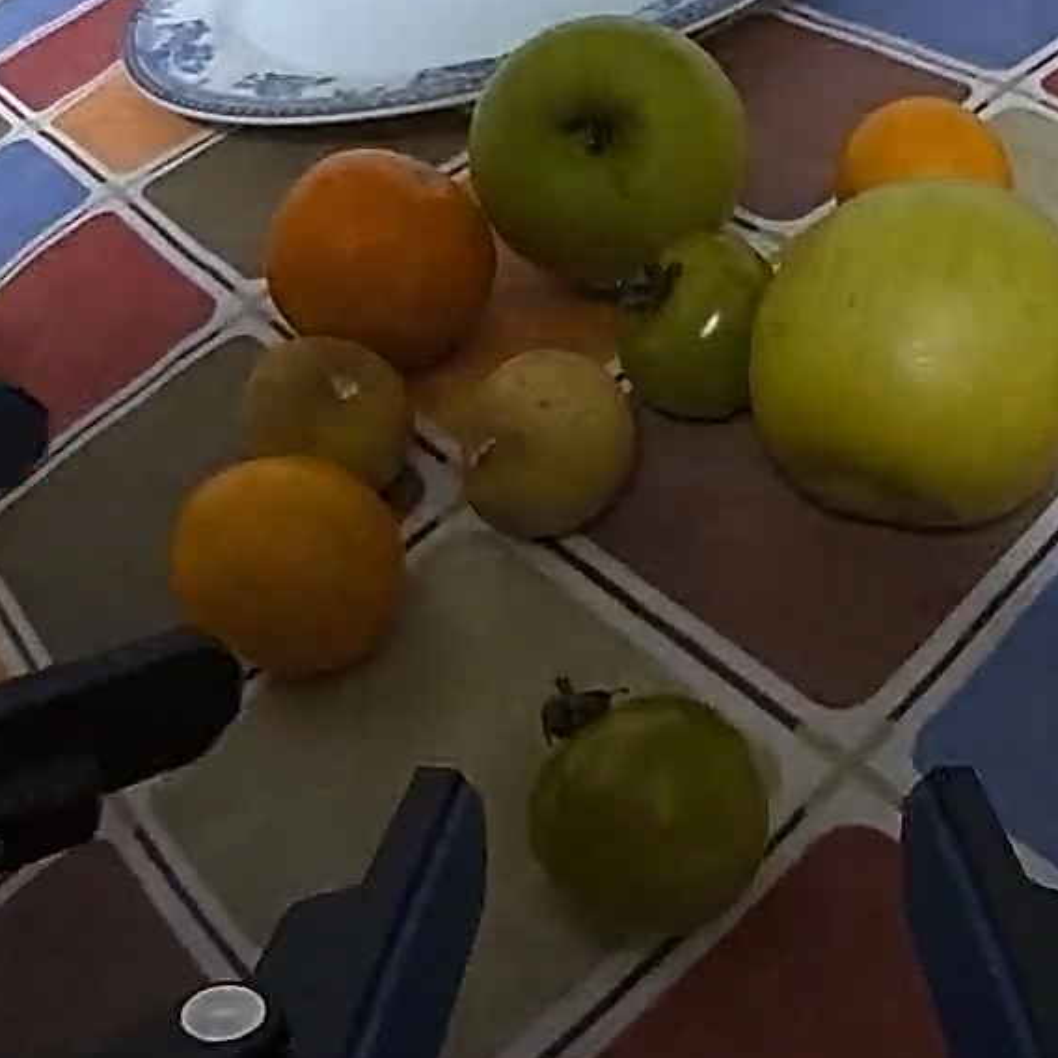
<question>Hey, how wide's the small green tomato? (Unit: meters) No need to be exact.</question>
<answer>0.03 m</answer>
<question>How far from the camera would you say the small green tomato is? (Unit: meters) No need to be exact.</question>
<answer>0.13 m</answer>
